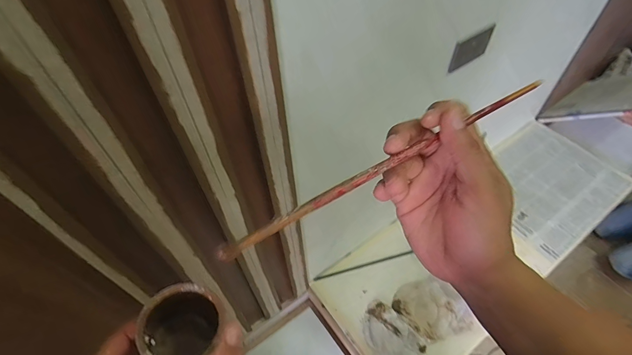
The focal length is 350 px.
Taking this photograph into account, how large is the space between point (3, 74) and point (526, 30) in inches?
56.30

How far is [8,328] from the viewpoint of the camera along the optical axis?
0.29 m

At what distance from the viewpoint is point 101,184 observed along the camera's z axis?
0.40 meters

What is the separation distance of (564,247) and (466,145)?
1.17 metres

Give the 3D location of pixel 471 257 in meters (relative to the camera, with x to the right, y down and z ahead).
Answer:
(0.111, 0.057, 0.252)

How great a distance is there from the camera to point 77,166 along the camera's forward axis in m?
0.37

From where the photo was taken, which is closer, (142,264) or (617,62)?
(142,264)

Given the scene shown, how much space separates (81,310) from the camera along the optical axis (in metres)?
0.43

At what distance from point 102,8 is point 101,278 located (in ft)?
1.23

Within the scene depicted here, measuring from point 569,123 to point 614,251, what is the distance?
0.65 m

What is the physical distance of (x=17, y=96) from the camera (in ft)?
0.98

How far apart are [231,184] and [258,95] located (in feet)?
0.50

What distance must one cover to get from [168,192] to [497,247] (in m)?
0.40

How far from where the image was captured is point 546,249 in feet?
3.79

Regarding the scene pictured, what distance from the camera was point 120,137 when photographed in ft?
1.24

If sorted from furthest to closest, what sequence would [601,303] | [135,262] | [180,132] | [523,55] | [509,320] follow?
[601,303] > [523,55] > [135,262] > [180,132] > [509,320]

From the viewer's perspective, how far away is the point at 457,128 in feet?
0.81

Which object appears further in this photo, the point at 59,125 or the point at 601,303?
the point at 601,303

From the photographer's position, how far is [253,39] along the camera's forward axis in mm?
400

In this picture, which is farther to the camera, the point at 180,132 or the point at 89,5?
the point at 180,132

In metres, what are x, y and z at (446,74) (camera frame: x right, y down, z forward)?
(0.283, -0.224, 0.762)

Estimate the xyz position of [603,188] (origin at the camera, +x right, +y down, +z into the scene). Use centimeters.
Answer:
(104.8, 4.2, 128.1)

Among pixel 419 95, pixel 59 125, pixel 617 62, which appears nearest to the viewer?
pixel 59 125
